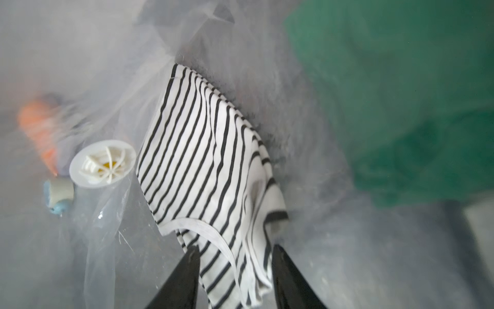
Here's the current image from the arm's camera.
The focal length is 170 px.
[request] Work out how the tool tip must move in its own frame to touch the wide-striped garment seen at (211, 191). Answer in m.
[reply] The TCP reaches the wide-striped garment seen at (211, 191) after a tool-frame translation of 0.038 m left, 0.052 m down and 0.117 m forward.
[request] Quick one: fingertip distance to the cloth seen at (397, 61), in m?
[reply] The distance from the fingertips to the cloth seen at (397, 61) is 0.170 m.
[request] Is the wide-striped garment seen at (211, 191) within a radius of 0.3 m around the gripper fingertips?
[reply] Yes.
